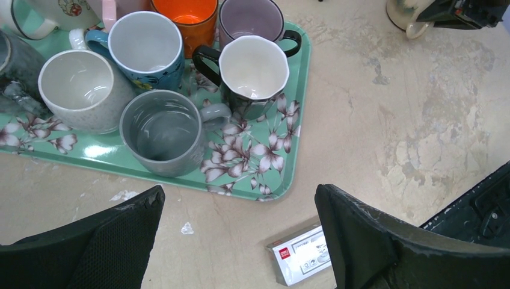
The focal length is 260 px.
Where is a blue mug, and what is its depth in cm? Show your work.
Position in the image: (141, 44)
Edges: (123, 72), (166, 17)
Apparent size = sqrt((166 - 123)**2 + (72 - 17)**2) = 70 px
True size ~ 8.4 cm
Distance = focal length * true size / apparent size = 260 * 8.4 / 70 = 31.2 cm
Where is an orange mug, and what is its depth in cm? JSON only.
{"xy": [192, 13], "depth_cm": 41.7}
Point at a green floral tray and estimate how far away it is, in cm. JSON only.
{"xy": [245, 171], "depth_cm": 38.7}
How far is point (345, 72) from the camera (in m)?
0.463
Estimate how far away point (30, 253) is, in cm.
6.3
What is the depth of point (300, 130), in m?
0.421
